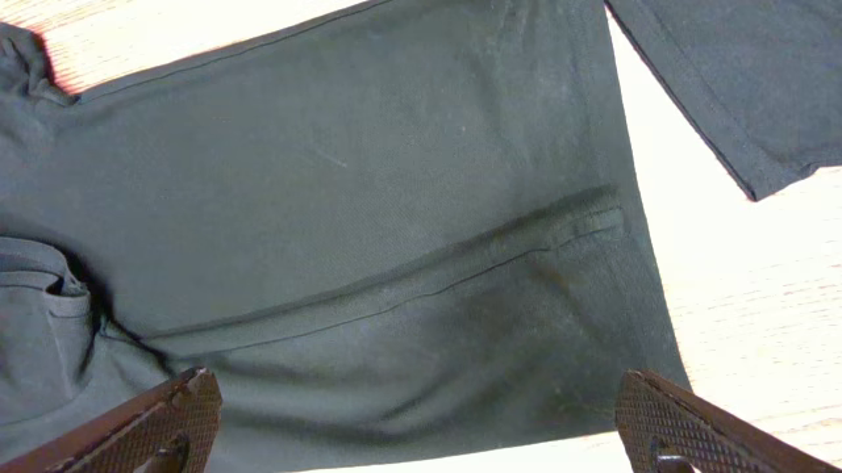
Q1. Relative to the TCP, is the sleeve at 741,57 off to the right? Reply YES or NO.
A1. YES

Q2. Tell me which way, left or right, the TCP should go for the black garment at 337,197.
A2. Looks like left.

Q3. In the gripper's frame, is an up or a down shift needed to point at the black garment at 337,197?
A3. Move the gripper down.

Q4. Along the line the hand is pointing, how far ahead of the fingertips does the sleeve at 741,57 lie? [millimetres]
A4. 195 millimetres forward.

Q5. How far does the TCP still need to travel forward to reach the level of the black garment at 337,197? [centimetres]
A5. Roughly 20 centimetres ahead of the tips.

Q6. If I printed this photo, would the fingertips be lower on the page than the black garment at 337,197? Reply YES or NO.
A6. YES.

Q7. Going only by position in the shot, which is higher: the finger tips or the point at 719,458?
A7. In the shot, the finger tips appear higher than the point at 719,458.

